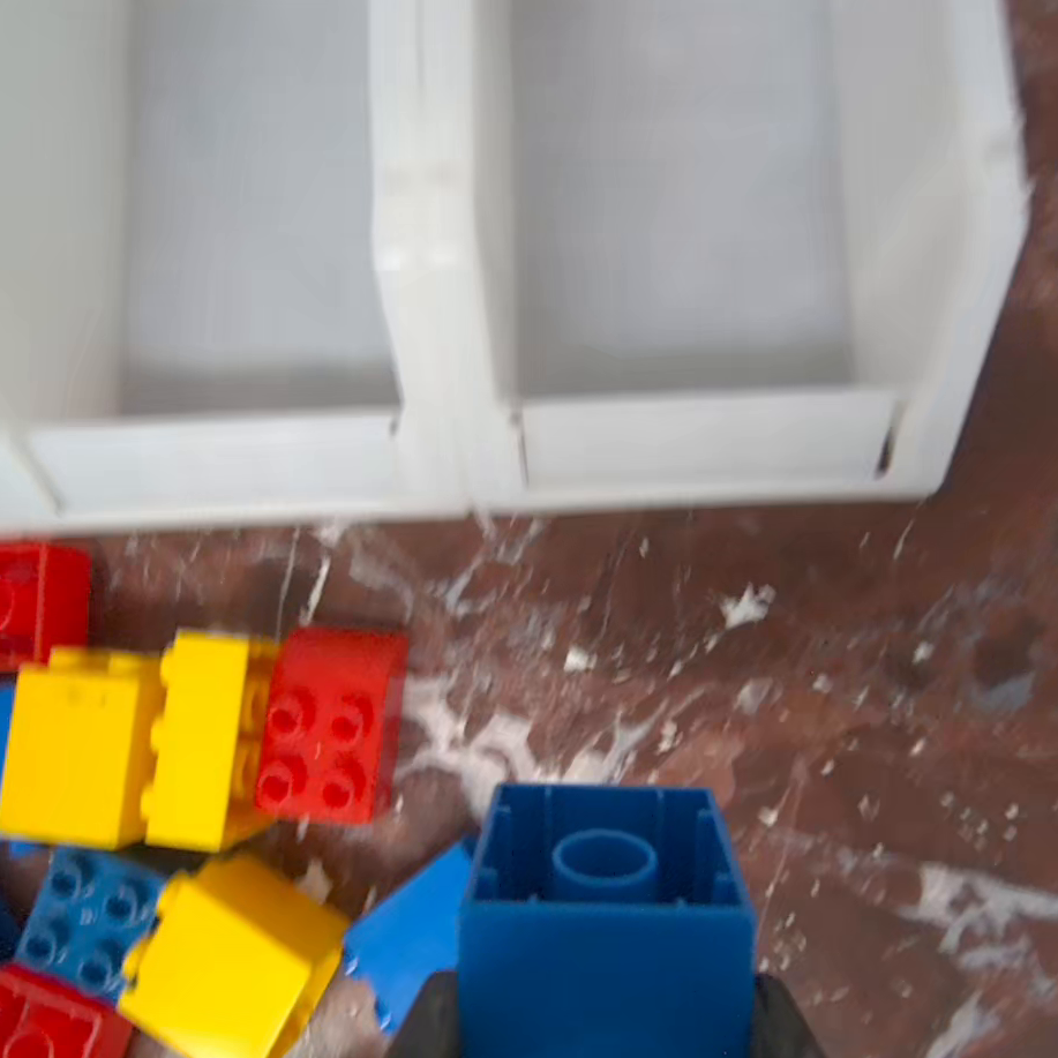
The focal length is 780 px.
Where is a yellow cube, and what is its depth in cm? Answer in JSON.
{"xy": [232, 967], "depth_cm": 19.1}
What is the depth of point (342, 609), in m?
0.23
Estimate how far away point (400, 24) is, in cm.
16.2
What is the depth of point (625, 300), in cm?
23.3
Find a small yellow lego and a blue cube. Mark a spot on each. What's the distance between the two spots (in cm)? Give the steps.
Small yellow lego: at (85, 703), depth ≈ 19.9 cm
Blue cube: at (609, 928), depth ≈ 7.8 cm
Gap across the image ≈ 13.1 cm
Depth gap = 19.9 - 7.8 = 12.1 cm
Straight-line distance = √(gap across the image² + depth gap²) = √(13.1² + 12.1²) = 17.8 cm
